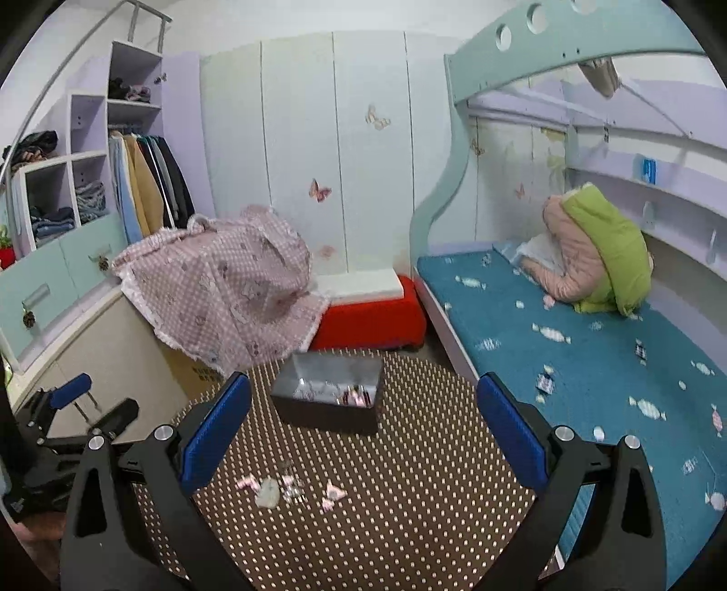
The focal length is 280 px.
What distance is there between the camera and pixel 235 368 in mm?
899

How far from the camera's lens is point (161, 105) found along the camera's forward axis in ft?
3.233

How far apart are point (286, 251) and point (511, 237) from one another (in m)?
1.385

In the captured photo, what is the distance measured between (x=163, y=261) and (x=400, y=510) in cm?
100.1

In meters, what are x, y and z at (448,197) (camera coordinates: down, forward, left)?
(-0.567, 1.487, -0.486)

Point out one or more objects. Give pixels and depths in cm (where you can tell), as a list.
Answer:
- brown dotted round table (409, 499): 25.6 cm
- dark open jewelry box (331, 400)
- red bench (368, 318): 141.2 cm
- blue cover (568, 354): 78.1 cm
- pink dotted cloth (226, 295): 86.4 cm

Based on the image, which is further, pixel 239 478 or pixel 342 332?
pixel 342 332

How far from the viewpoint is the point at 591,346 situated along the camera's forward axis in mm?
788

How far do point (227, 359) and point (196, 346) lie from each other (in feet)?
0.498

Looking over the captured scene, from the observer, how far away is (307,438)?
0.348 m

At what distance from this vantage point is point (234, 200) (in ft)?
4.630

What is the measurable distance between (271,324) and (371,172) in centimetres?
94.4

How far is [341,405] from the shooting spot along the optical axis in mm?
320

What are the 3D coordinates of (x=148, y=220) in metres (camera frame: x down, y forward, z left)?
(-0.333, 0.937, 0.950)

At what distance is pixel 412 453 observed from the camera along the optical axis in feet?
1.027

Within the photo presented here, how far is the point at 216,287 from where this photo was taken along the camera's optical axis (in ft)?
2.708

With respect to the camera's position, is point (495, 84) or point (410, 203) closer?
point (495, 84)

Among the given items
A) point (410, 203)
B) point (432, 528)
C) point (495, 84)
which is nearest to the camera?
point (432, 528)
